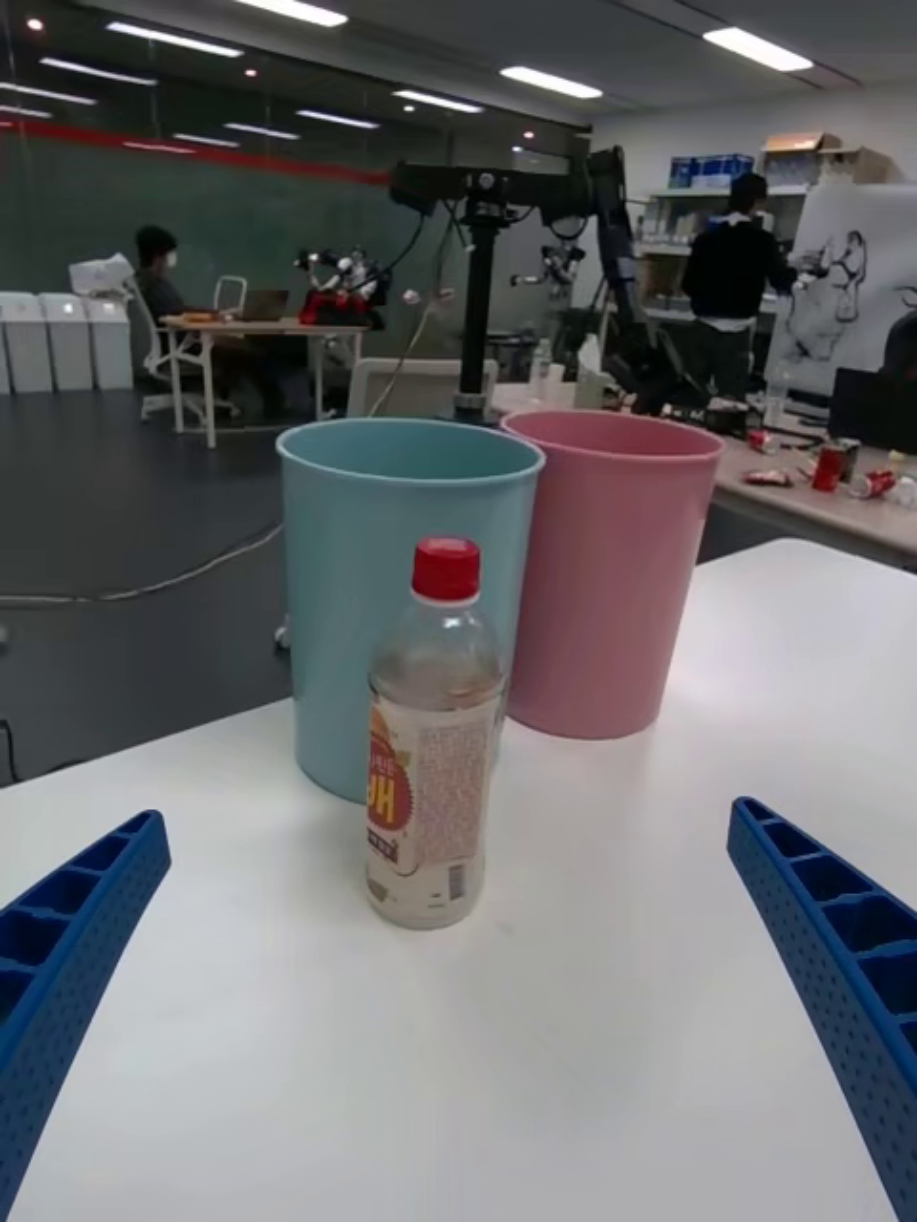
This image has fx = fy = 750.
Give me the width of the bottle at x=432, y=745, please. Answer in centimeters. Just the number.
6.5
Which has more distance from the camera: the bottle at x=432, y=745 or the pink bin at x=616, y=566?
pink bin
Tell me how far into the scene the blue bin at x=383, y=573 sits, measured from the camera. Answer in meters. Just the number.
0.414
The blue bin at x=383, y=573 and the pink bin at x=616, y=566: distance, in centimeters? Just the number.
17.9
